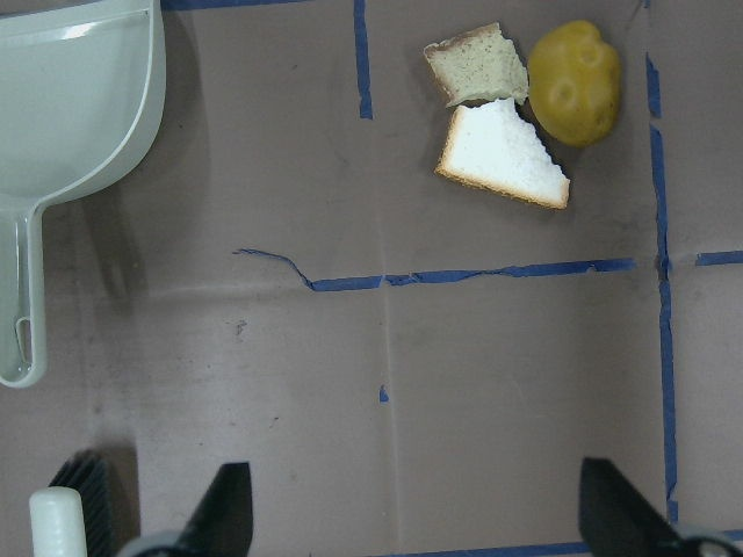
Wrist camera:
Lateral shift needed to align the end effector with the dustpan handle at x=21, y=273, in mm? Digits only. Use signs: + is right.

-261

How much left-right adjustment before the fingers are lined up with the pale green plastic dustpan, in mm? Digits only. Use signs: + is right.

-251

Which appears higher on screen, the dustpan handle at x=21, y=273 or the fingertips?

the dustpan handle at x=21, y=273

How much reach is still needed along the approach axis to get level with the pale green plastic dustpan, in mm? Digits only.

302

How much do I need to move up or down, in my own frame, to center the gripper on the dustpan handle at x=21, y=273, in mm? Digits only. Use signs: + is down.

-37

